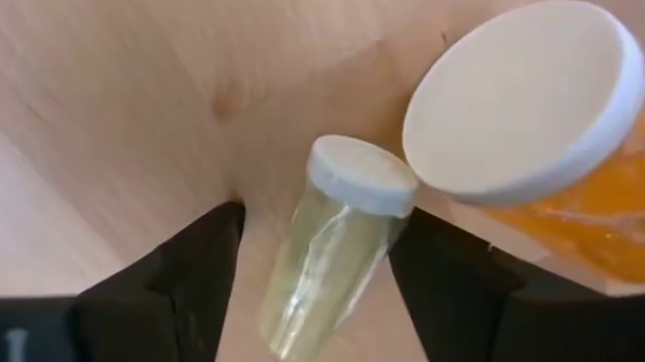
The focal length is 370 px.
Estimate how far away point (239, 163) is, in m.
0.09
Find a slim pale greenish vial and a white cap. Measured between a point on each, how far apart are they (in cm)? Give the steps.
Slim pale greenish vial: at (336, 240), depth ≈ 9.0 cm
White cap: at (514, 104), depth ≈ 6.8 cm
Offset across the image ≈ 4.2 cm
Depth offset = 9.0 - 6.8 = 2.2 cm
Straight-line distance = √(offset across the image² + depth offset²) = √(4.2² + 2.2²) = 4.7 cm
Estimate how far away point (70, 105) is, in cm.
8.2
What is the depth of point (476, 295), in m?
0.07
